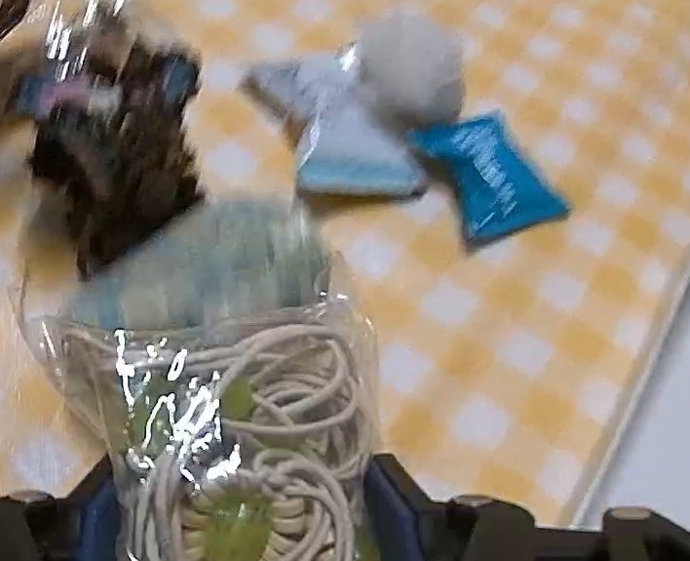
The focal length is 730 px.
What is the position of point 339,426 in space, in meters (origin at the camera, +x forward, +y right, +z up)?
(0.132, -0.001, -0.027)

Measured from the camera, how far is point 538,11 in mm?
432

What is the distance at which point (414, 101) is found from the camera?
0.340 meters

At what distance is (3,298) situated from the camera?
27.0 cm

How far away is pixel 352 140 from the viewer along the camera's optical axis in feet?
1.073

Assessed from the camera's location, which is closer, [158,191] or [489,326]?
[158,191]

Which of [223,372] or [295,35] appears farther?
[295,35]

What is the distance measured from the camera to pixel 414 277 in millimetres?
314

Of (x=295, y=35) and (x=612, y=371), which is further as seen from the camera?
(x=295, y=35)

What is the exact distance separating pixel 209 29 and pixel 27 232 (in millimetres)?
158

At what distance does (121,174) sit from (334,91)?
128mm

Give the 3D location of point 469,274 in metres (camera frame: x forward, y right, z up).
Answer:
(0.319, 0.055, 0.003)

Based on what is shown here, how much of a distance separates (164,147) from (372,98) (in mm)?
128

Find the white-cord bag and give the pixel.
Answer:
[242, 421]

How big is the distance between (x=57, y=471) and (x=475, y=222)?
0.204m

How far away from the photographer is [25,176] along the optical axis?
0.301 m

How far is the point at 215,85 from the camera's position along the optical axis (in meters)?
0.355

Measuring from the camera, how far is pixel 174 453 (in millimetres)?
121
